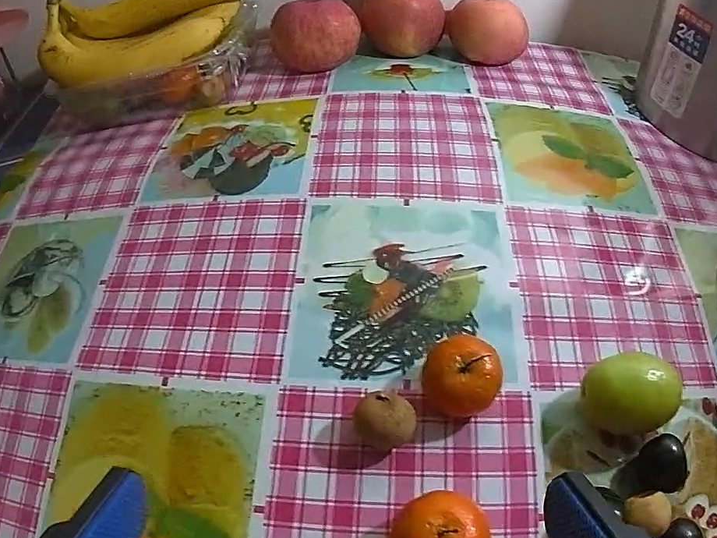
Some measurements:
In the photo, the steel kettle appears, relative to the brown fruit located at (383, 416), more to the right.
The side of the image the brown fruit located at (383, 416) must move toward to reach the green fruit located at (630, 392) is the right.
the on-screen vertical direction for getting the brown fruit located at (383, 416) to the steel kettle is up
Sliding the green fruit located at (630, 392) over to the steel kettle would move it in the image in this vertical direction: up.
